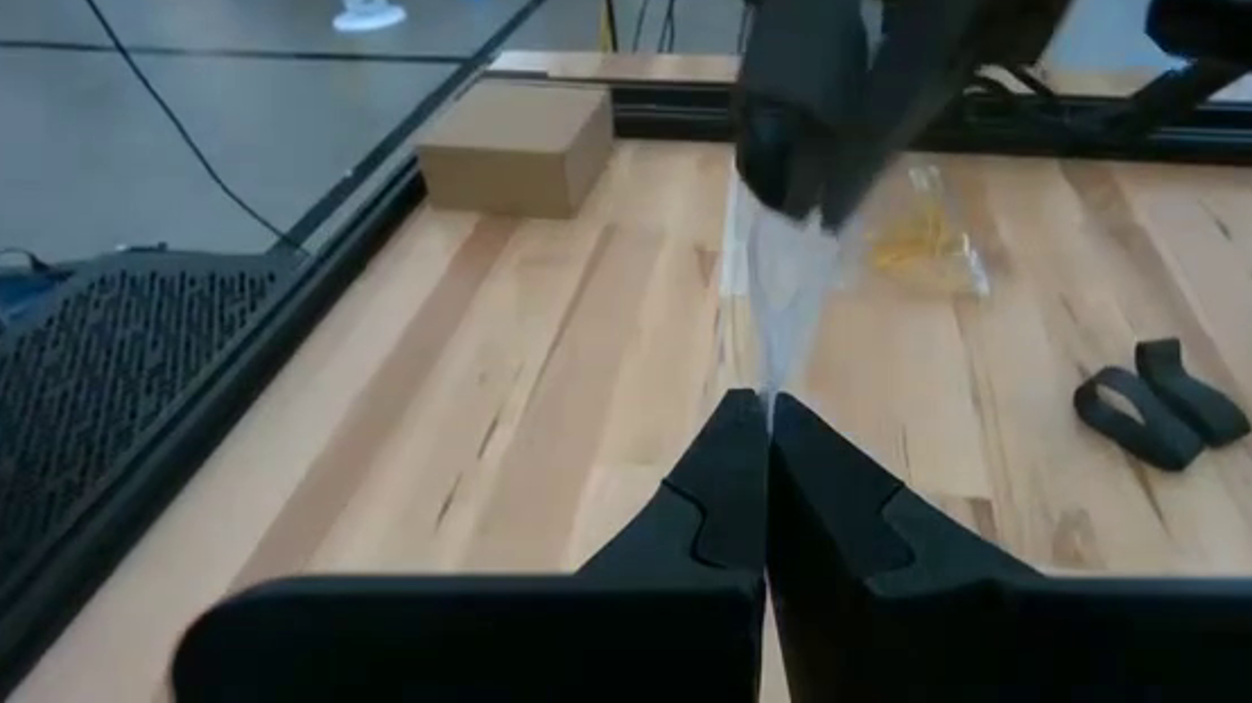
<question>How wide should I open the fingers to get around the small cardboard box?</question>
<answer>5.1 in</answer>
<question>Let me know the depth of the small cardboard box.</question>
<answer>19.0 in</answer>
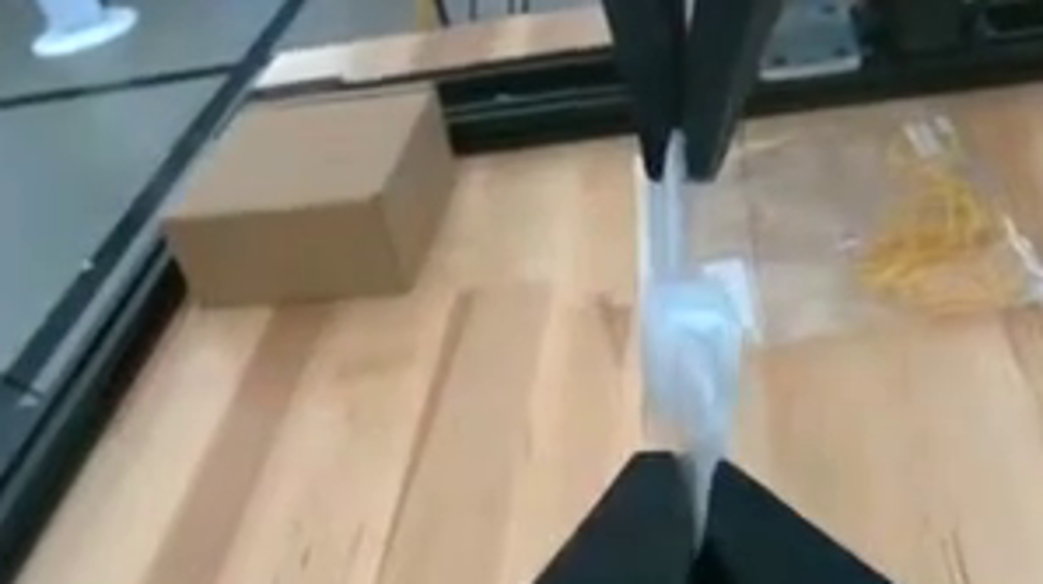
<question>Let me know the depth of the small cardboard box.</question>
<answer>19.1 in</answer>
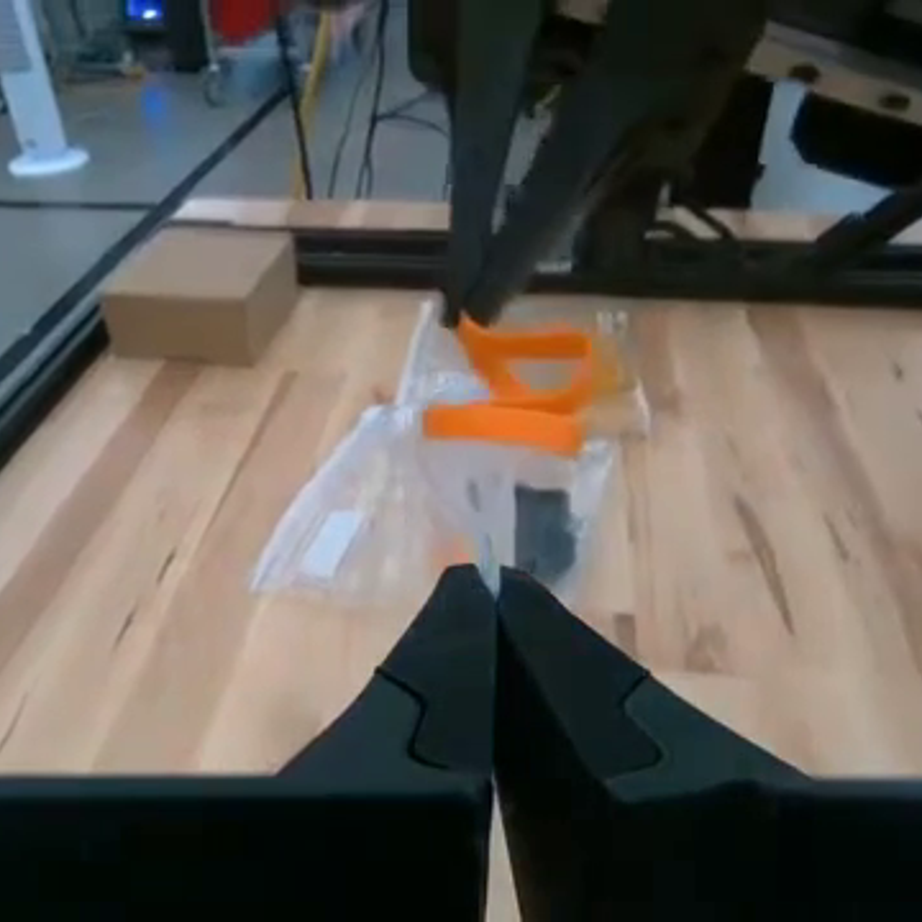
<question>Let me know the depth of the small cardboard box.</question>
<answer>21.5 in</answer>
